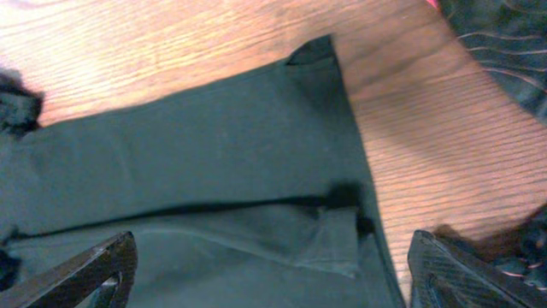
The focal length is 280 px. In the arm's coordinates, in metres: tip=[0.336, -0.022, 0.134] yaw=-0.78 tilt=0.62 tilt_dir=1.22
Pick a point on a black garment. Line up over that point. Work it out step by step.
Black garment: pixel (500, 26)
Spot straight below the gripper: (320, 215)
Gap right in the image ≈ 0.134 m
Gap up in the image ≈ 0.141 m
Image right, in the arm's axes = (cos(yaw), sin(yaw)) = (cos(-0.78), sin(-0.78)) = (0.711, -0.703)
Image up, in the arm's axes = (-sin(yaw), cos(yaw)) = (0.703, 0.711)
Move = gap right × image right + gap up × image up = 0.134 × (0.711, -0.703) + 0.141 × (0.703, 0.711) = (0.194, 0.006) m
Goal = tip + move = (0.336, -0.022) + (0.194, 0.006) = (0.530, -0.016) m
Length of the move = √(0.194² + 0.006²) = 0.194 m
Lined up to begin with (within 0.02 m)? 0.194 ≥ 0.02, so no
